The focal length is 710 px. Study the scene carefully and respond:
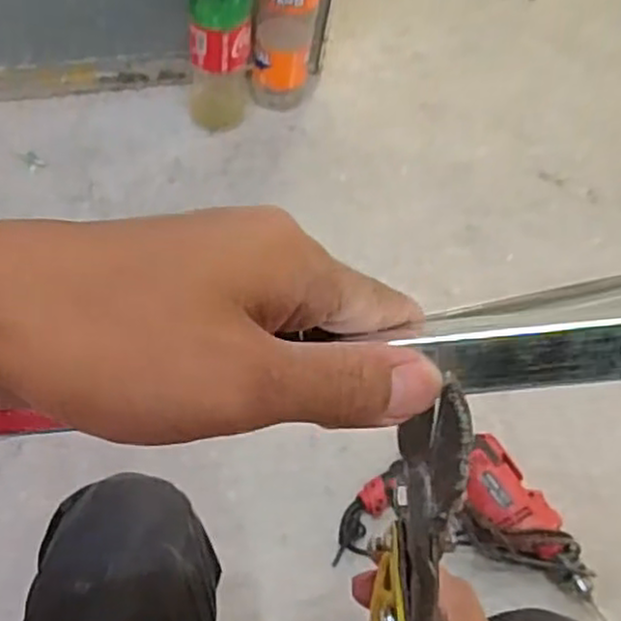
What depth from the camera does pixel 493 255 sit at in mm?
1183

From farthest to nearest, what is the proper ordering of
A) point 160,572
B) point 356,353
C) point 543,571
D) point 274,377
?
point 543,571 → point 160,572 → point 356,353 → point 274,377

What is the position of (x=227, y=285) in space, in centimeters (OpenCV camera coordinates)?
(-2.1, -0.5, 17.2)

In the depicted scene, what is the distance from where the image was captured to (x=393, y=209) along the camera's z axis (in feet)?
3.956

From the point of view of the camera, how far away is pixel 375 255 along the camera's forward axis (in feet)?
3.736

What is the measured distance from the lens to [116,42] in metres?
1.197

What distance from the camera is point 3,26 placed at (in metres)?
1.129

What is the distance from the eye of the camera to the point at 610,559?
931 millimetres

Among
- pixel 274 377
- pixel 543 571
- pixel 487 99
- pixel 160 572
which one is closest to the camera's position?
pixel 274 377

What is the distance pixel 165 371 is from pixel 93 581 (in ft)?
1.230

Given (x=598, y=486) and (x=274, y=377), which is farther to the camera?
(x=598, y=486)

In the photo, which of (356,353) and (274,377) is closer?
(274,377)

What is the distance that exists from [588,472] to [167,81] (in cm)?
94.1

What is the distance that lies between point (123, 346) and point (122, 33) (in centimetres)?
115.5

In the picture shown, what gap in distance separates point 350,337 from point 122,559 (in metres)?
0.340

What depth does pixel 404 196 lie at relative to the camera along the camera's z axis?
4.015ft

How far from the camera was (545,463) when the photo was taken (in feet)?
3.258

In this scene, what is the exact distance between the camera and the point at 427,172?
1267 millimetres

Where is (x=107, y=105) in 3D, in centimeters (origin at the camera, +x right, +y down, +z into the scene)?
(-36.0, -34.6, 125.9)

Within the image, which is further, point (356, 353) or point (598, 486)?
point (598, 486)

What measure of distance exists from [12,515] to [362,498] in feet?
1.457

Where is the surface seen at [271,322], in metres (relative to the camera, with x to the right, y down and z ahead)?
(-0.011, 0.004, 0.189)
